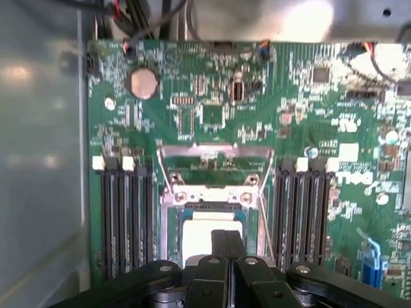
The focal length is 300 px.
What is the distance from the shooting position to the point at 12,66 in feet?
0.43

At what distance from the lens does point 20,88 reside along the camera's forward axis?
139 mm

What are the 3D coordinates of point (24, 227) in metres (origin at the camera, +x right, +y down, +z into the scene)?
(-0.089, 0.036, 0.144)

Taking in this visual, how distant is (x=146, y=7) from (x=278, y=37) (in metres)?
0.10

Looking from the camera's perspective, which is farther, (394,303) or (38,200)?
(38,200)

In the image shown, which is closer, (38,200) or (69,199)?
(38,200)

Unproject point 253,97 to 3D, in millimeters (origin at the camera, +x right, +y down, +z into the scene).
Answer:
(33, -39, 207)

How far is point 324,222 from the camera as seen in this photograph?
8.34 inches

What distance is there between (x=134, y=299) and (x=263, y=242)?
142mm

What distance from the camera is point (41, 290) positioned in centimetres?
16.2

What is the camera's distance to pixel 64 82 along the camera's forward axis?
18.1 cm

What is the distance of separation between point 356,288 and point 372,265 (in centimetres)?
13.7

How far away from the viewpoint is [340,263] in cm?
21.7

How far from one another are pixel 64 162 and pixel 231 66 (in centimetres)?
12.6

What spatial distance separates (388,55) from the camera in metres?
0.20

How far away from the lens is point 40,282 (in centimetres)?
16.0

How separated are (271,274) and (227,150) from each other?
120mm

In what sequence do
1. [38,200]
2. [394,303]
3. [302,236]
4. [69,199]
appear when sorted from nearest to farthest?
1. [394,303]
2. [38,200]
3. [69,199]
4. [302,236]

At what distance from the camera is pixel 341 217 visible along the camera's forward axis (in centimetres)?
21.6

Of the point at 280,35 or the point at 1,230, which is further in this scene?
the point at 280,35

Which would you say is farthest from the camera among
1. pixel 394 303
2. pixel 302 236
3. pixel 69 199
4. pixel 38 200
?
pixel 302 236

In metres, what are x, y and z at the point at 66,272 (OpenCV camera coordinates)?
(-0.090, 0.077, 0.191)

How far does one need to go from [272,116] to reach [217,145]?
0.04 meters
